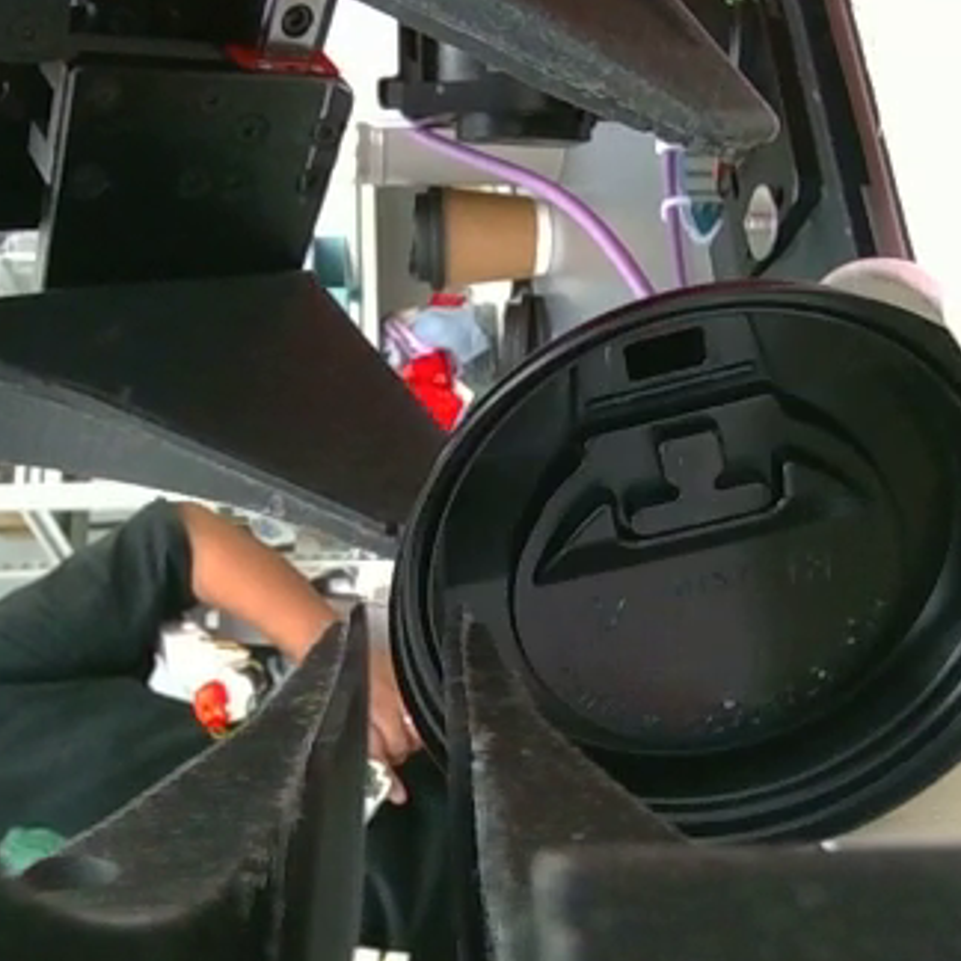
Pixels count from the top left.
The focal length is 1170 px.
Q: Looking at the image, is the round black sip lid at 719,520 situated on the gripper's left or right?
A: right
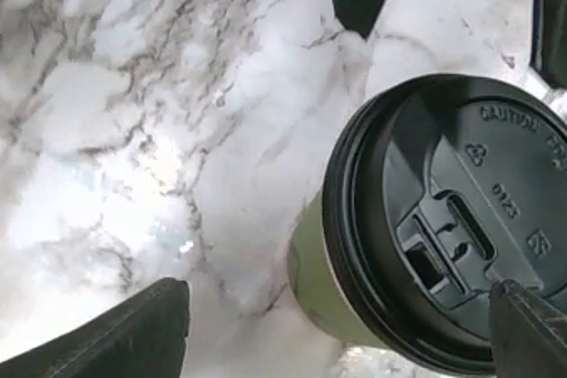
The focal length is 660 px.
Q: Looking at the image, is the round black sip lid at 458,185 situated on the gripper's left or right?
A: right
